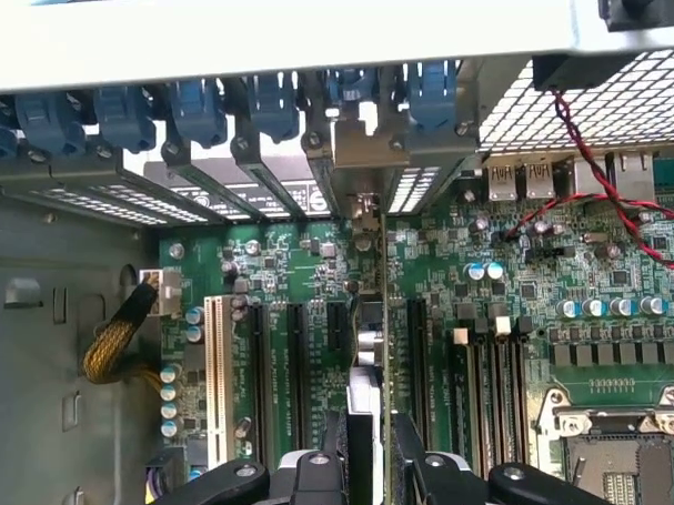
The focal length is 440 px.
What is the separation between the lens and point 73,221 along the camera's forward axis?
17.8 centimetres

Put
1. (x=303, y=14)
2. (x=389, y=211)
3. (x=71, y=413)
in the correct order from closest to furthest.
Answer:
(x=303, y=14) < (x=71, y=413) < (x=389, y=211)

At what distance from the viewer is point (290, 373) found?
8.82 inches

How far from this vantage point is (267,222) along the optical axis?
23.2cm

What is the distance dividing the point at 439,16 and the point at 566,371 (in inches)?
7.79

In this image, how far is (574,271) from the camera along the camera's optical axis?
222 mm

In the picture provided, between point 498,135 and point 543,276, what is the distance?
0.289 feet

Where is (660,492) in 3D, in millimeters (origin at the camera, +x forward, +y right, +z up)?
(210, 157, -117)

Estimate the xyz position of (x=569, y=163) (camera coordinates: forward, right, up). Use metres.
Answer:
(0.203, 0.107, 0.041)

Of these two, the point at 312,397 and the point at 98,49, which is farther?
the point at 312,397

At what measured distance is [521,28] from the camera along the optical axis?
7.9 centimetres

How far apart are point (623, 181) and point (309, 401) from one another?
18.1 centimetres

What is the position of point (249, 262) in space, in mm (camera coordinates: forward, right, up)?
(232, -47, -5)

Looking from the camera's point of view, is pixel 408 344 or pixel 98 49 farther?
pixel 408 344

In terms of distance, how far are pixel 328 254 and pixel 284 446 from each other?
0.102m

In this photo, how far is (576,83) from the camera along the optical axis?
3.82 inches

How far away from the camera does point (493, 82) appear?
0.124 m

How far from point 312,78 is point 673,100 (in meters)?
0.119

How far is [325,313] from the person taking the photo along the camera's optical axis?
0.227 m

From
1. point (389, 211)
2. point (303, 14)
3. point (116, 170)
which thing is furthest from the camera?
point (389, 211)

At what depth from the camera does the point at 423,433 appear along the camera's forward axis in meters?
0.218

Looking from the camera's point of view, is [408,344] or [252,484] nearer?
[252,484]
